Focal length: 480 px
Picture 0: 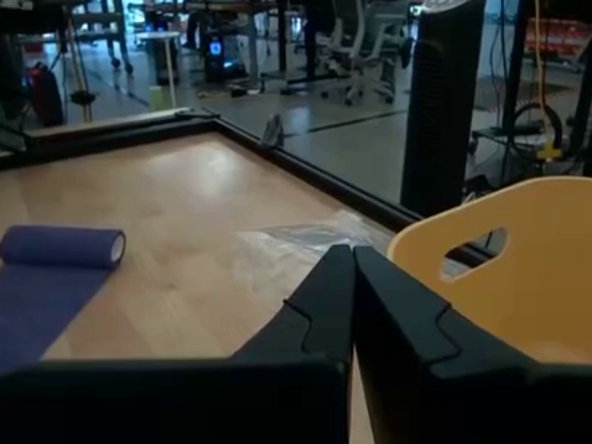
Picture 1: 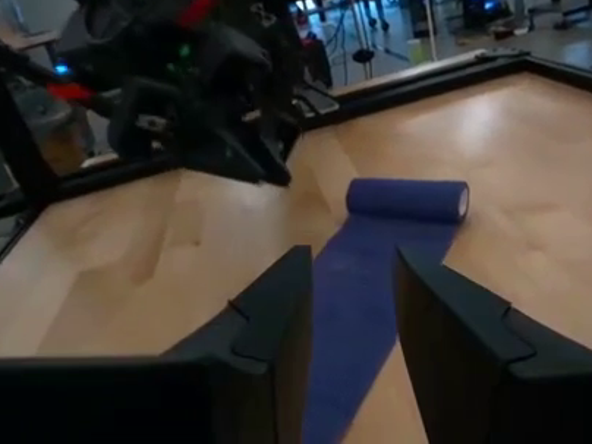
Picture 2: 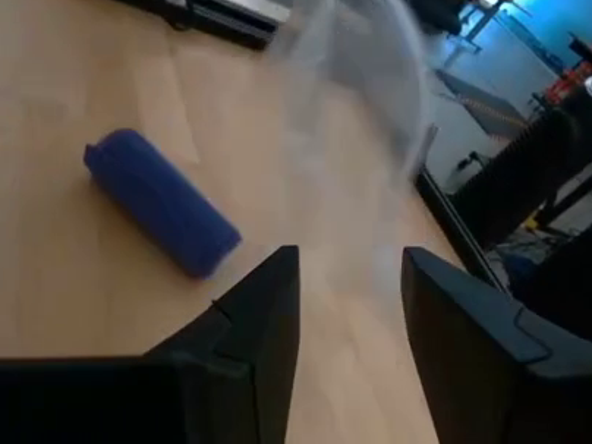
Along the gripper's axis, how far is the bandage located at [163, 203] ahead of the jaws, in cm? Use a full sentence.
The bandage located at [163, 203] lies ahead of the gripper tips, along the gripper axis, by 17.9 cm.
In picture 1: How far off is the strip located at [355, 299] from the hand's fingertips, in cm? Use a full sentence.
The straight-line distance between the gripper tips and the strip located at [355, 299] is 23.3 cm.
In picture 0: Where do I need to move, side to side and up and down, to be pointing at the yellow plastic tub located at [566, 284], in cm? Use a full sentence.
Pointing the fingers straight at the yellow plastic tub located at [566, 284] calls for a shift of 15.7 cm right and 11.3 cm down.
